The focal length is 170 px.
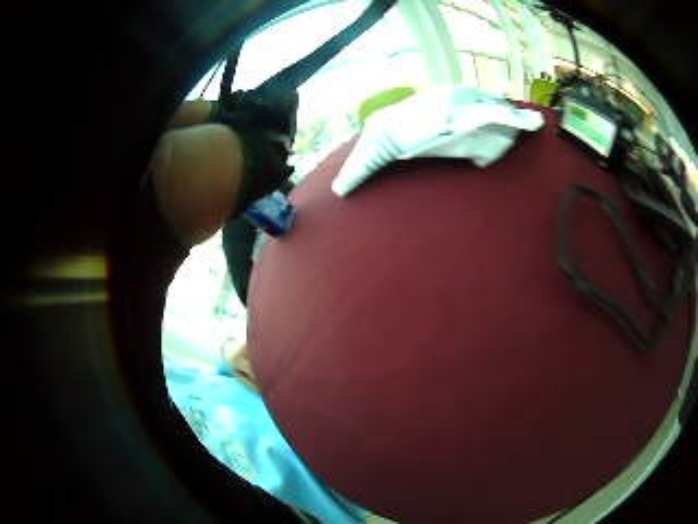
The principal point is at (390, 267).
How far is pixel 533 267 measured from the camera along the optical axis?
8.9 centimetres

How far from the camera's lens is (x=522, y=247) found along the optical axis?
9.8 cm

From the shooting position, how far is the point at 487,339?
0.09 metres

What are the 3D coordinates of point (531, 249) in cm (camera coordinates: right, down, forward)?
(10.1, -1.3, 9.4)

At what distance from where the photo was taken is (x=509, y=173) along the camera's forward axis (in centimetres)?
12.8

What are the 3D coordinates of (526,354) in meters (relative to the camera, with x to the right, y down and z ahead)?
(0.084, 0.054, 0.074)

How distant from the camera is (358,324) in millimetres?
129

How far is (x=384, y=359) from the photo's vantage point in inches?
4.29

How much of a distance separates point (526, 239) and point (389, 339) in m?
0.13

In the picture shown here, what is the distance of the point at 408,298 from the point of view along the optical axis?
0.12 metres

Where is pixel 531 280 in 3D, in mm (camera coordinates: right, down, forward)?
(93, 8, 87)

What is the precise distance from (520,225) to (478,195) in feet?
0.16

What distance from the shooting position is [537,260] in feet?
0.29

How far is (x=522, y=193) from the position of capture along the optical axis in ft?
0.37
